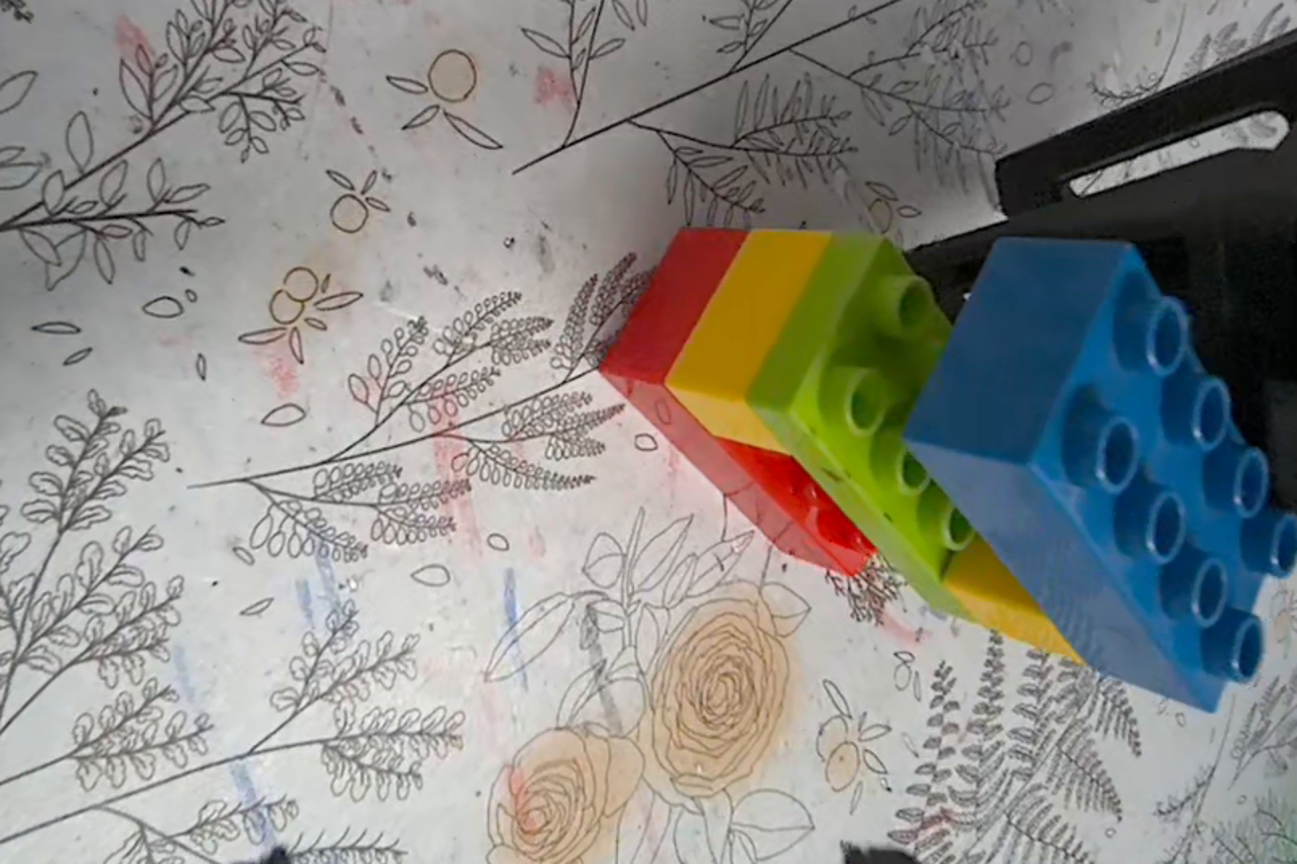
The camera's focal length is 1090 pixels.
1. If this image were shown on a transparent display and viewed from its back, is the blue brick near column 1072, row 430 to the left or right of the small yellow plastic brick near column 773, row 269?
left
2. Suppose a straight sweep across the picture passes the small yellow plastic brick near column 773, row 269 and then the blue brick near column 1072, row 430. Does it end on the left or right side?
right
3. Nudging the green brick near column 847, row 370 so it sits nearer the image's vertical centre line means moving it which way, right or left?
left
